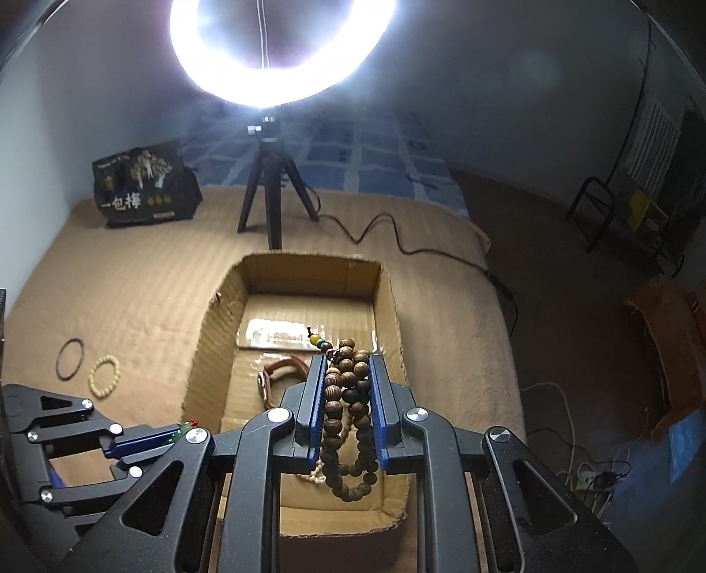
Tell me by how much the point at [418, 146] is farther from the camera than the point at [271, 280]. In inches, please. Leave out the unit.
18.8

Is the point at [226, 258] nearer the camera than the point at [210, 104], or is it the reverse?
point at [226, 258]

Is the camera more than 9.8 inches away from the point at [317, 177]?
yep

